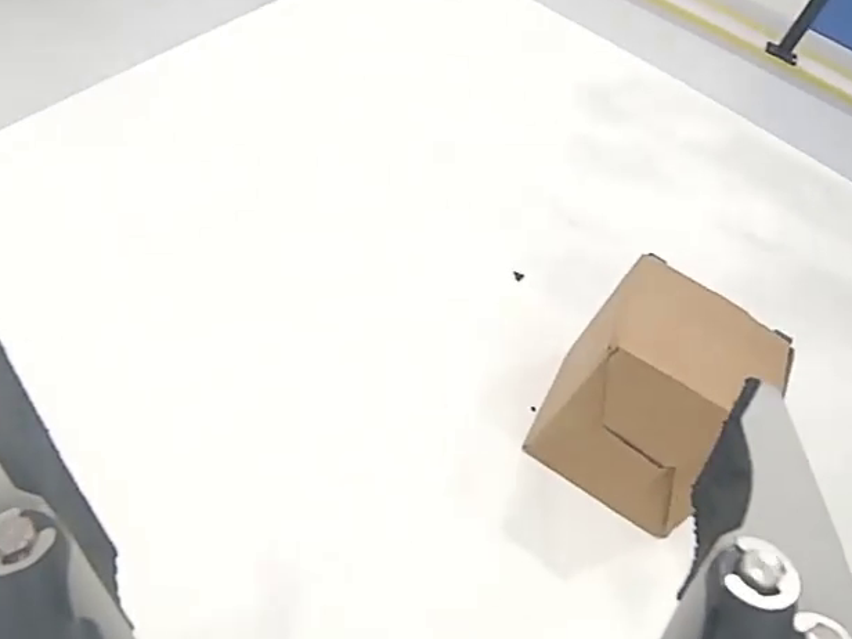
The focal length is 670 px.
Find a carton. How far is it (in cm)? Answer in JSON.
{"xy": [654, 383], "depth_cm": 26.8}
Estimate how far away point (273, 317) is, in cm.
33.0
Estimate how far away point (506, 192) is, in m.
0.462
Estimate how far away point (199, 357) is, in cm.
30.2
